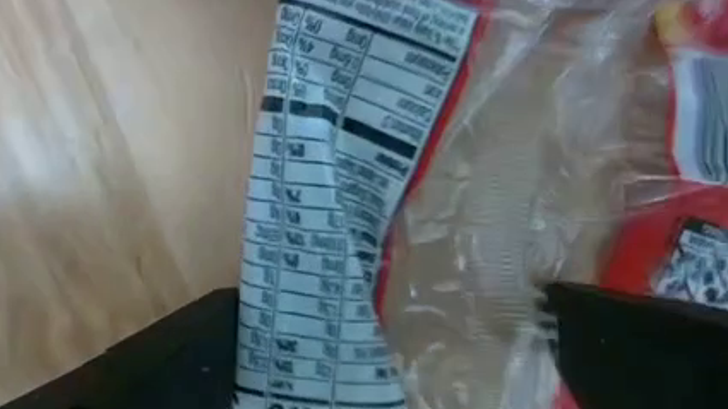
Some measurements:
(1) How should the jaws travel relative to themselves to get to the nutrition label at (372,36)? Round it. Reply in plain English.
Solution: The displacement from the fingertips to the nutrition label at (372,36) in the end-effector frame is 0 inches left, 2 inches up and 0 inches forward.
